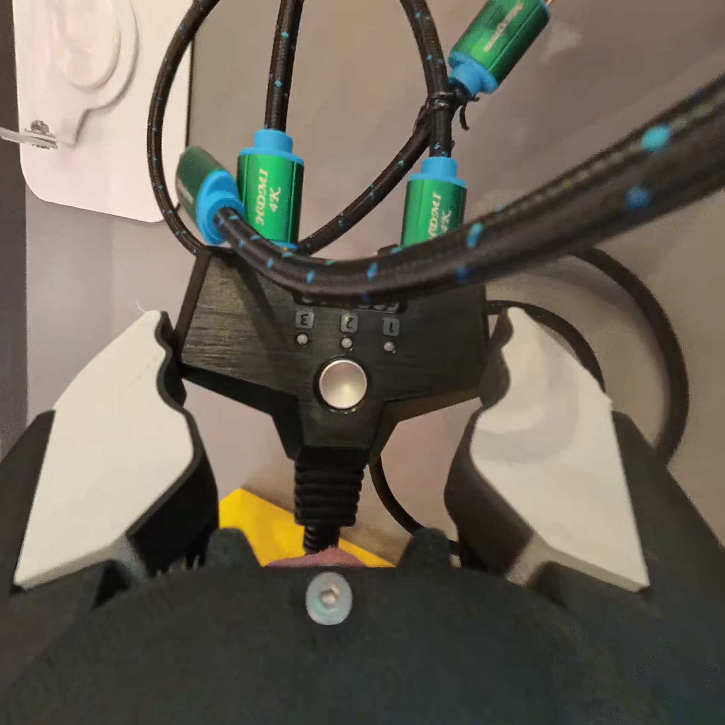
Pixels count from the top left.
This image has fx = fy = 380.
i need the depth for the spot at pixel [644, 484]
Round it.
3 in
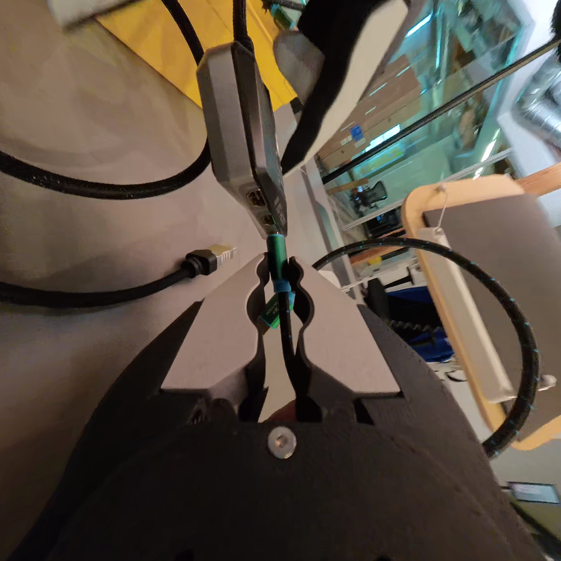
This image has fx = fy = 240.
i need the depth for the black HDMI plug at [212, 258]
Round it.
7 in
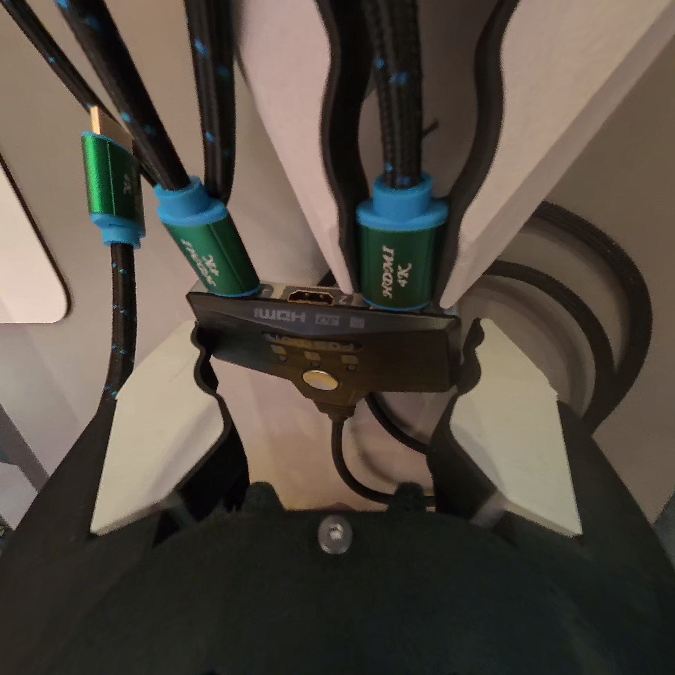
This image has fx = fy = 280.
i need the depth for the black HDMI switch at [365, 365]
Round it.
4 in
